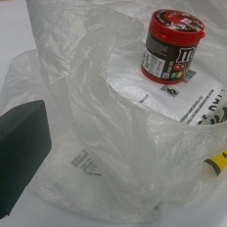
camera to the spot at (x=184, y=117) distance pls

24.0 cm

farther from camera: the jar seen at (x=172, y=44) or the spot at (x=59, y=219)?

The jar seen at (x=172, y=44)

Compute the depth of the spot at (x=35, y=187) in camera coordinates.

17.7 cm

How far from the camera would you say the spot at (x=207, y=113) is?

24.8 cm

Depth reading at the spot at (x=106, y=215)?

16.4 cm

